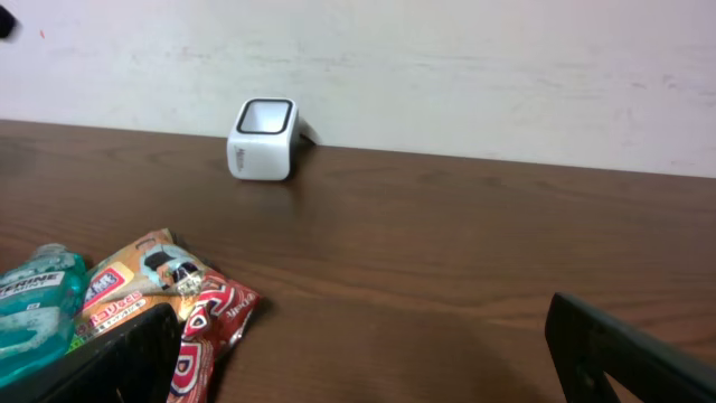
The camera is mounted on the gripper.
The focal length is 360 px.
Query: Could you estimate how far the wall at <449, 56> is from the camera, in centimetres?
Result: From where the picture was taken, the wall at <449, 56> is about 51.2cm away.
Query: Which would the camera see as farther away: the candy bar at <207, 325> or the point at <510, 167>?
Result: Between the candy bar at <207, 325> and the point at <510, 167>, the one lying at greater depth is the point at <510, 167>.
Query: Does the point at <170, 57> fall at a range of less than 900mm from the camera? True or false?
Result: True
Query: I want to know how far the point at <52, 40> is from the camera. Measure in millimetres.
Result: The point at <52, 40> has a depth from the camera of 614mm.
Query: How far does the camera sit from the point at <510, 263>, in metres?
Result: The z-distance from the camera to the point at <510, 263> is 0.359m.
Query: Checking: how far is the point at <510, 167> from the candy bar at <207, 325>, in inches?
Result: The distance of the point at <510, 167> from the candy bar at <207, 325> is about 18.5in.
